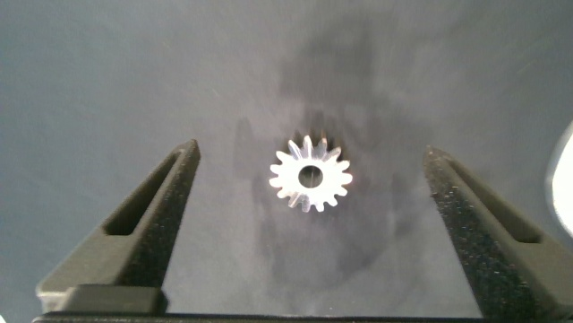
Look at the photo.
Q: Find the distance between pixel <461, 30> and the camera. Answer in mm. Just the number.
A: 175
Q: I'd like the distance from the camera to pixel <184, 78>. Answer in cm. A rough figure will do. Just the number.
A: 20
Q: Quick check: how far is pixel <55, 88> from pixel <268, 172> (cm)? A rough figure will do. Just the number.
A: 17
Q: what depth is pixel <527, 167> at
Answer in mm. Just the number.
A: 196
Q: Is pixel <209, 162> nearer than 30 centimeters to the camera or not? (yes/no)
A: yes
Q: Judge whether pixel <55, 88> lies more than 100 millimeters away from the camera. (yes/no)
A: yes
